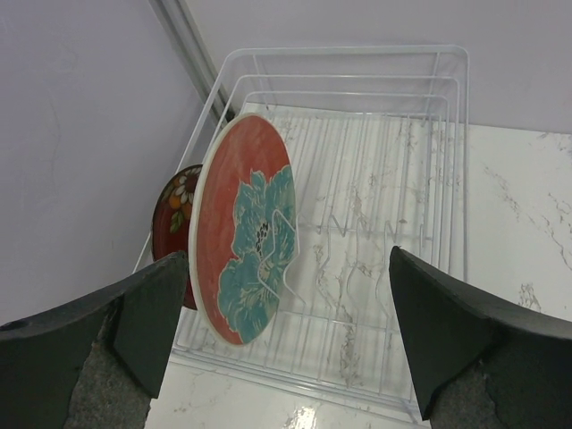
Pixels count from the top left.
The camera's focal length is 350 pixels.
Operator: Would the centre of the photo get closer to the darker red floral plate at (174, 219) if the darker red floral plate at (174, 219) were nudged slightly rightward?
A) no
B) yes
Robot: B
Operator: To drag the dish rack at (402, 89) toward the middle of the image, which side of it do you hold, right or left?
A) right
B) left
Robot: B
